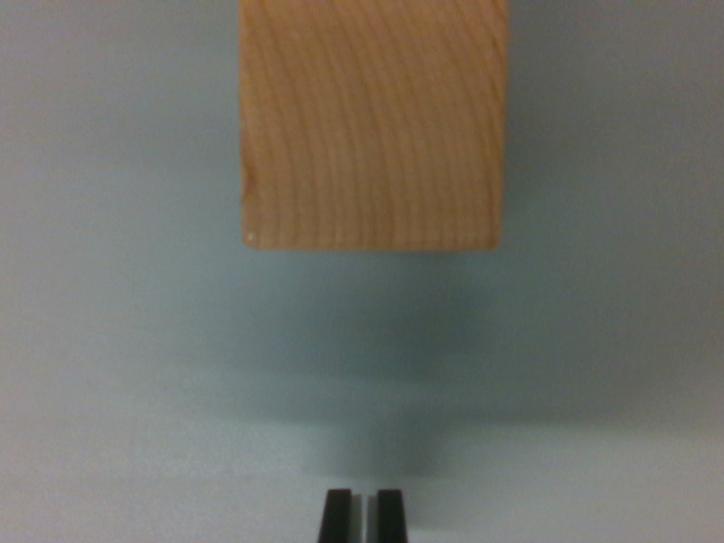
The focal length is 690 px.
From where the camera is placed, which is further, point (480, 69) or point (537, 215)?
point (537, 215)

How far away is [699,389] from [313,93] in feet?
0.373

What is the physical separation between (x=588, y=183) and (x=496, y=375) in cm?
4.9

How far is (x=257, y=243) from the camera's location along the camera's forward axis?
118mm

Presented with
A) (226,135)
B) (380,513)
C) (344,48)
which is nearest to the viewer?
(344,48)

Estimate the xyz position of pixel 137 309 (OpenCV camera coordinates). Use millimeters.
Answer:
(-53, 7, 162)

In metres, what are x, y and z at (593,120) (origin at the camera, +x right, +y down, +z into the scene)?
(0.051, -0.036, 0.157)

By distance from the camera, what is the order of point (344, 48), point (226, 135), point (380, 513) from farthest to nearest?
point (226, 135) > point (380, 513) > point (344, 48)

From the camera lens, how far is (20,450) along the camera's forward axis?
0.541 feet

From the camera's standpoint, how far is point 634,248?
16.0 cm

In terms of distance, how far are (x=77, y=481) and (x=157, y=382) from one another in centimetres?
3.1

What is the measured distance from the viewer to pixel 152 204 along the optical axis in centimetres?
16.0

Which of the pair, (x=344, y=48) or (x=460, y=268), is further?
(x=460, y=268)

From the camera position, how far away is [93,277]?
0.161m

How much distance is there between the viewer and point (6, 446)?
16.5 centimetres

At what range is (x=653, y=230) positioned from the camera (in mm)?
159

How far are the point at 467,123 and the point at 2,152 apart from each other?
0.109 metres

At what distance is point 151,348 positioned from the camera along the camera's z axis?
0.534 feet

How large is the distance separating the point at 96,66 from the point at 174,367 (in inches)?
2.78

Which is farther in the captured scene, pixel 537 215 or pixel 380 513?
pixel 537 215

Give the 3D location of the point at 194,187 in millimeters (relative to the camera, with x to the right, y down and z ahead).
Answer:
(-40, -21, 159)

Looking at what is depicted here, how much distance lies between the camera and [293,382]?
16.3cm

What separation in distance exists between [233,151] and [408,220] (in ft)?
0.195
